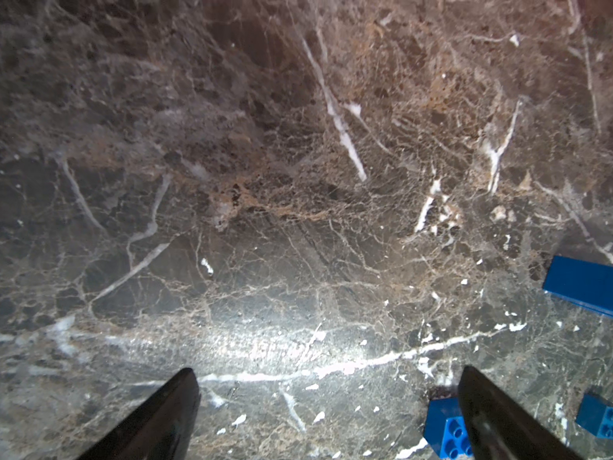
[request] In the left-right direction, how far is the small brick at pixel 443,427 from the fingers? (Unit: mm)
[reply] 89 mm right.
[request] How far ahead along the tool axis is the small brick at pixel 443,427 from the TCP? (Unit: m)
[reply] I'd say 0.055 m.
